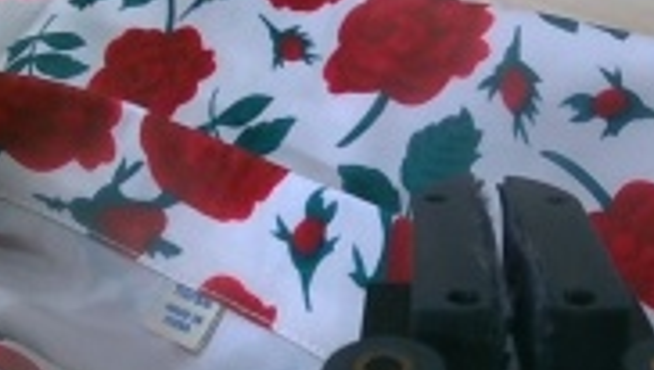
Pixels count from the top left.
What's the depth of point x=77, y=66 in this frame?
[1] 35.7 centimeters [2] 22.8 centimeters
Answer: 2
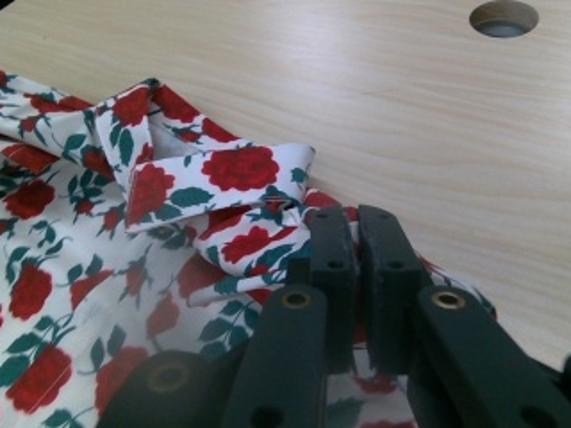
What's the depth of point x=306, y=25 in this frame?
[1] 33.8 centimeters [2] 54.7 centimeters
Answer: 1
